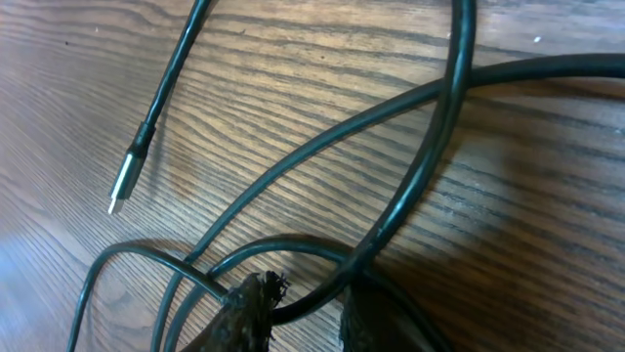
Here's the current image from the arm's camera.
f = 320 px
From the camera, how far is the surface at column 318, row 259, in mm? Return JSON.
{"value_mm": 106}

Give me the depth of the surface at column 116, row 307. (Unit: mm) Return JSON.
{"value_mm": 189}

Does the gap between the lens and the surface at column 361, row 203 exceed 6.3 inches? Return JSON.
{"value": false}

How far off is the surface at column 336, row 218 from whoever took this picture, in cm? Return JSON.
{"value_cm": 10.1}

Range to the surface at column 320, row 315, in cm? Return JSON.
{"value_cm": 10.7}

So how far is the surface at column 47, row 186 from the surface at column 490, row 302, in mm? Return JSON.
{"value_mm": 297}

